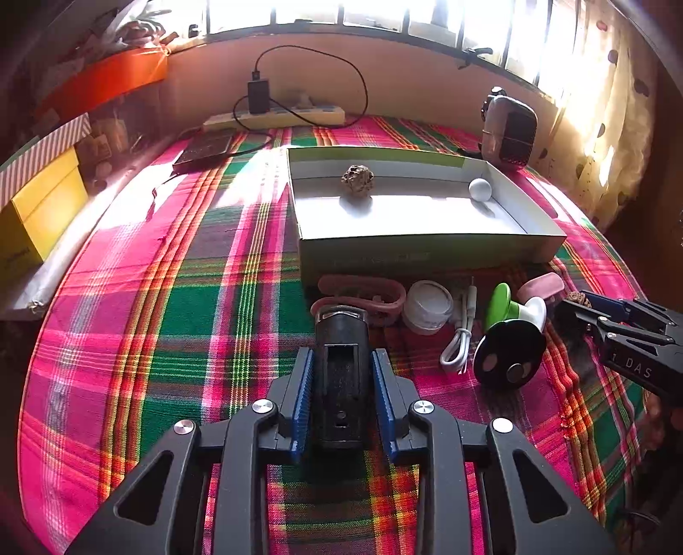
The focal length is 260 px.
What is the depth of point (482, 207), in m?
0.247
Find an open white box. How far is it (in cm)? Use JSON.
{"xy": [427, 250], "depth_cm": 15.2}
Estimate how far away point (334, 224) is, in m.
0.199
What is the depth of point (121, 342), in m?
0.120
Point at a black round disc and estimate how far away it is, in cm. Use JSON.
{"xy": [508, 354], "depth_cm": 11.4}
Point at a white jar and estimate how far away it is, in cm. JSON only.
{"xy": [428, 305], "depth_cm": 13.3}
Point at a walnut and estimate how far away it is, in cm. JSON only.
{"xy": [357, 180], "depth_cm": 21.0}
